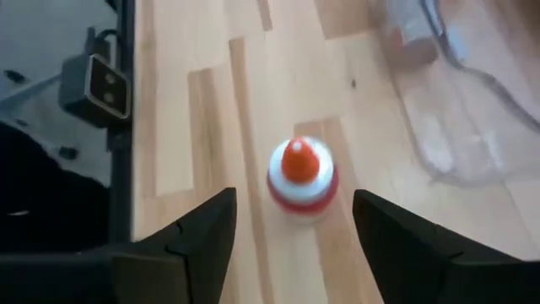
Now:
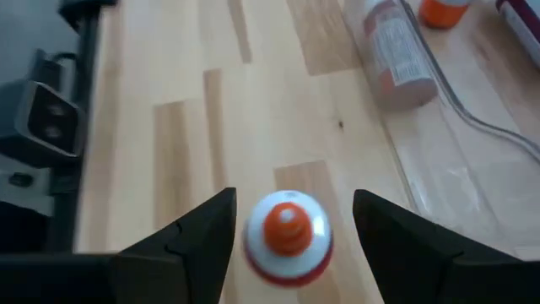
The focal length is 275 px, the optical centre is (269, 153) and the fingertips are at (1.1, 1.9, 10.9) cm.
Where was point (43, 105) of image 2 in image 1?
[100, 75]
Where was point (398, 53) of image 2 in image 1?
[407, 13]
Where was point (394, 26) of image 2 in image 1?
out of view
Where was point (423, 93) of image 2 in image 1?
[429, 51]
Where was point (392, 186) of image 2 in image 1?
[399, 135]
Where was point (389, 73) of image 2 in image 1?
[398, 33]
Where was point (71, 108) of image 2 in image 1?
[120, 77]
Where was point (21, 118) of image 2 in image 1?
[86, 86]
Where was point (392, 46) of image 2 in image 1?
[402, 7]
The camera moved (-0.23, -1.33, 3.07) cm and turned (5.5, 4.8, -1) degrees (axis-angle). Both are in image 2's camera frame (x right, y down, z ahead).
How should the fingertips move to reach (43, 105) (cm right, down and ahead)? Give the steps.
In image 1: (100, 75)
Lens distortion: small
Corrected for the turn = (100, 75) rotated by (-5.5, -4.8, 1) degrees = (72, 96)
Disparity in x = 72 − 43 = 29 px
Pixels from centre = 72 − 269 = -197 px
Depth = (focal length × move right − pixels from centre × move ahead) / disparity = (275 × (-0.23) − (-197) × 3.07) / 29 = (-63.25 − (-604.79)) / 29 = 541.54 / 29 = 18.7 cm
Right of the camera ≈ -15.6 cm
Down from the camera ≈ -3.2 cm
Offset = (right, down, depth) − fingertips = (-15.6, -3.2, 18.7) − (1.1, 1.9, 10.9) = (-16.7, -5.1, 7.8) cm
Between the fingers? no
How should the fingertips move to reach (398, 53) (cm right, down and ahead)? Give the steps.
In image 1: (407, 13)
Lens distortion: small
Corrected for the turn = (407, 13) rotated by (-5.5, -4.8, 1) degrees = (376, 51)
Disparity in x = 376 − 398 = -22 px
Pixels from centre = 376 − 269 = 107 px
Depth = (focal length × move right − pixels from centre × move ahead) / disparity = (275 × (-0.23) − 107 × 3.07) / (-22) = (-63.25 − 328.49) / (-22) = -391.74 / (-22) = 17.8 cm
Right of the camera = (x − centre x) × depth / focal length = (398 − 269) × 17.8 / 275 = 8.3 cm
Down from the camera = (y − centre y) × depth / focal length = (53 − 153) × 17.8 / 275 = -6.5 cm
Offset = (right, down, depth) − fingertips = (8.3, -6.5, 17.8) − (1.1, 1.9, 10.9) = (7.2, -8.4, 6.9) cm
Between the fingers? no
